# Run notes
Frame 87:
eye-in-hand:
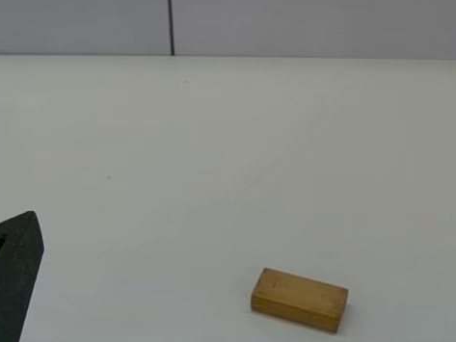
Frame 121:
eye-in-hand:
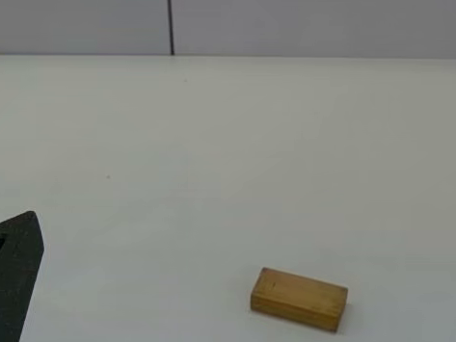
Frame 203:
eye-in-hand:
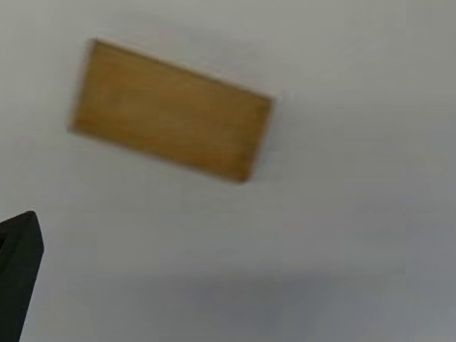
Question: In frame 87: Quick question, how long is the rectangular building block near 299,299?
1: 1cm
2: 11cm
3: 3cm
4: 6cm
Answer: 4: 6cm

